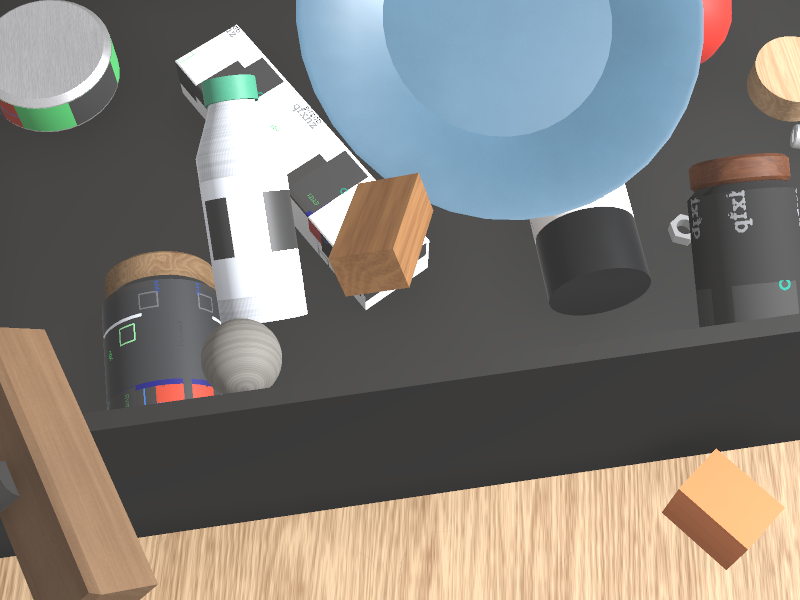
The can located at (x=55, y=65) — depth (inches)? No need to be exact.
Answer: 30 in.
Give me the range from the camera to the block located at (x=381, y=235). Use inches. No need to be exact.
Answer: 24 in.
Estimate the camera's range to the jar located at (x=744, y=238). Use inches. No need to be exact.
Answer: 27 in.
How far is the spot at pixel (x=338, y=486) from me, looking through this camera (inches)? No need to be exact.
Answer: 25 in.
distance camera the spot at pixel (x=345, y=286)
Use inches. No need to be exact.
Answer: 24 in.
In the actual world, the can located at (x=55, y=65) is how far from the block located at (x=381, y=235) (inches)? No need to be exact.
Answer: 11 in.
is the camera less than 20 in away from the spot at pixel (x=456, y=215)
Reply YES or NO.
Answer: NO.
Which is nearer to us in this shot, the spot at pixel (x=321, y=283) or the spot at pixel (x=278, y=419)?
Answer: The spot at pixel (x=278, y=419).
